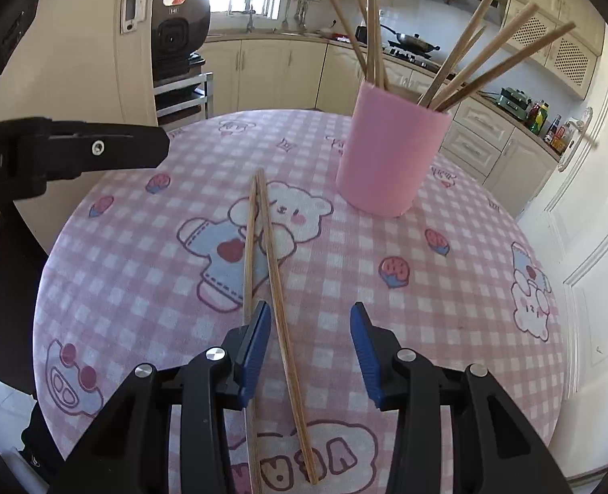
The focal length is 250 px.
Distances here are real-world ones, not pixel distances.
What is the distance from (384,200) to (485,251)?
12.8 cm

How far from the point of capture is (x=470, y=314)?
0.158 meters

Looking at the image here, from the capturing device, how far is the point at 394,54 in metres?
1.374

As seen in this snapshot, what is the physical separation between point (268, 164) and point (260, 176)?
25mm

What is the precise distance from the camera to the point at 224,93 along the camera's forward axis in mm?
1315

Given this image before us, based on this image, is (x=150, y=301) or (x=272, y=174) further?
(x=272, y=174)

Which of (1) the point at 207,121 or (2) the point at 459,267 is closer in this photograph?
(2) the point at 459,267

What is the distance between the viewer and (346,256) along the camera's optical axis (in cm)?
17.9

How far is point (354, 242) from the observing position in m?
0.189

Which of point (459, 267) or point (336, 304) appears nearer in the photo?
point (336, 304)

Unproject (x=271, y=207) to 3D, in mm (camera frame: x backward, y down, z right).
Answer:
(-200, -32, -27)

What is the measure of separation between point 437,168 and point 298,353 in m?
0.308

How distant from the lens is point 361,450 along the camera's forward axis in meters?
0.095

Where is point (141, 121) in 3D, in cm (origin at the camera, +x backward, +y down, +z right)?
(-29.2, -19.7, -25.8)

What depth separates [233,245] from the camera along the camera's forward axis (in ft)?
0.560

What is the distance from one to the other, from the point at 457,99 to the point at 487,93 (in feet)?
6.705

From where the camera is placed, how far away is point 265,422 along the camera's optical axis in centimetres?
10.2

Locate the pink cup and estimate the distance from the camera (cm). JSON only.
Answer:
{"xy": [390, 153], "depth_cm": 16.8}
